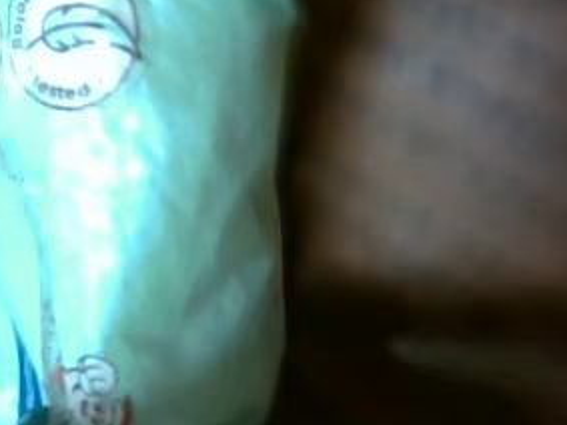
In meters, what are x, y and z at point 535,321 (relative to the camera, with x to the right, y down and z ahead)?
(0.031, 0.014, 0.090)

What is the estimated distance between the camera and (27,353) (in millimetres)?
77

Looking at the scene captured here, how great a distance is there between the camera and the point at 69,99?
6.7 centimetres

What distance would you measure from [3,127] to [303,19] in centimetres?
4.3

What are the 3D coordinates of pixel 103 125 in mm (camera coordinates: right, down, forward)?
(-19, -9, 67)

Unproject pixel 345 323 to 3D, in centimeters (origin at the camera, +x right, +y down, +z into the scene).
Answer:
(0.9, 1.7, 10.1)

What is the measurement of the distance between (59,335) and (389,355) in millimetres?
50

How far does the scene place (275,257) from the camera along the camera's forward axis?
0.258ft

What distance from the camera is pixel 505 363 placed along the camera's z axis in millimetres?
93

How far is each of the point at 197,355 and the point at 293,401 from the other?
4.0 centimetres

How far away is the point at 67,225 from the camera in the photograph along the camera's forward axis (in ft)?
0.23

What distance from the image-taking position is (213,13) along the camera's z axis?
0.07 m

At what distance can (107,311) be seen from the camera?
68mm

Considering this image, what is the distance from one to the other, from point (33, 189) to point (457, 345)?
61 millimetres

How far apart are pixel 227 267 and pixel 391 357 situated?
38 millimetres

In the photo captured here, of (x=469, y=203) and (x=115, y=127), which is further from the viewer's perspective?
(x=469, y=203)

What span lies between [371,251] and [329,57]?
0.091ft

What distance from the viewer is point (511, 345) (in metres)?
0.09

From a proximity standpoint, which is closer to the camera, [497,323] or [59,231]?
[59,231]

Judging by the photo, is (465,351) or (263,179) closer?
(263,179)

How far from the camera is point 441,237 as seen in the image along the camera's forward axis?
0.09 meters
